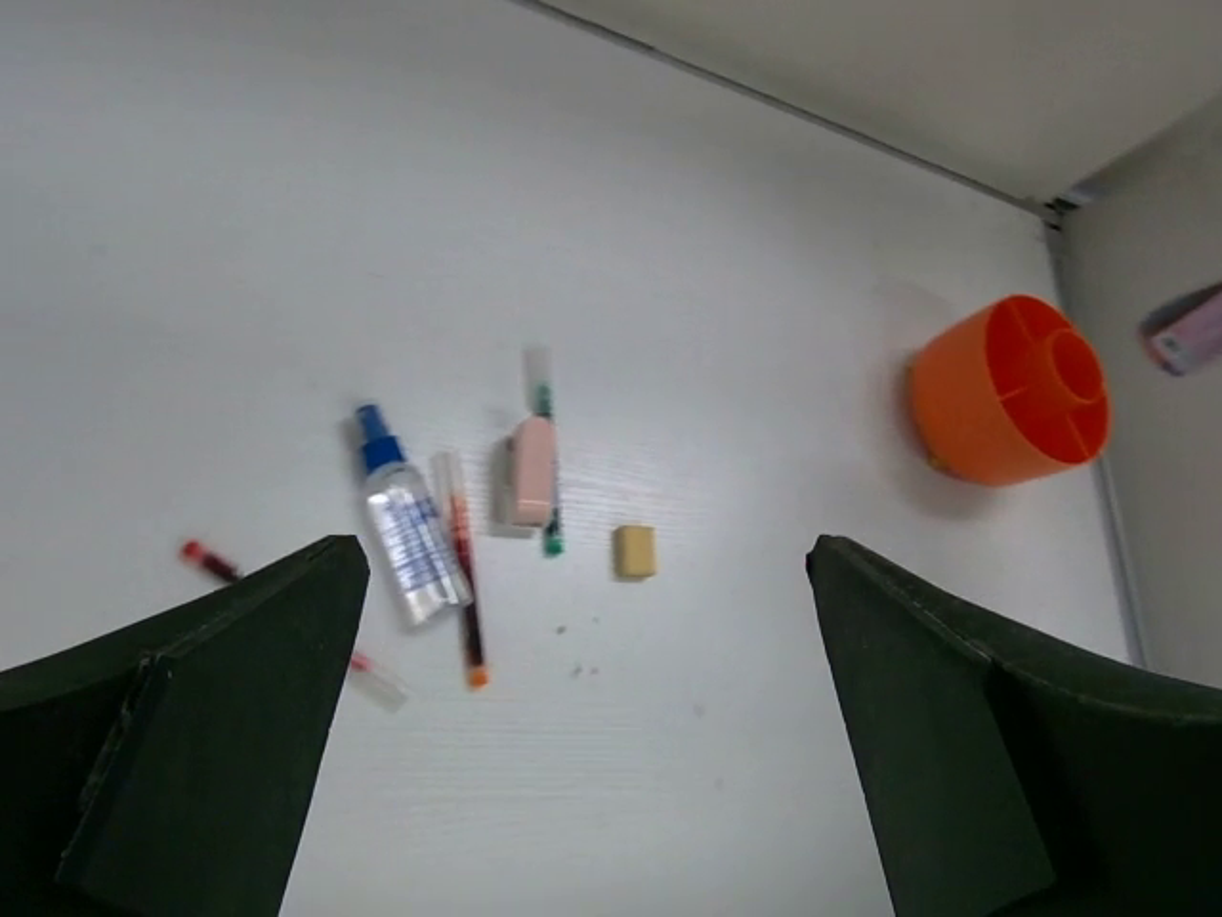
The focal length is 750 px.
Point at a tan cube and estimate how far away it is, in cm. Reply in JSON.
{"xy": [634, 551], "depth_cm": 48.9}
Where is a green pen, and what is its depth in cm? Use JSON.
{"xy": [552, 541], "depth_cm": 47.2}
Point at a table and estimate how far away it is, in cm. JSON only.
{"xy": [764, 230], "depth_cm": 64.0}
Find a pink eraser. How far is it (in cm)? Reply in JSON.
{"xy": [531, 470], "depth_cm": 44.6}
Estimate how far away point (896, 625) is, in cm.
10.7
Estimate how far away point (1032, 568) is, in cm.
66.8
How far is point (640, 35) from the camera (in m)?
0.652
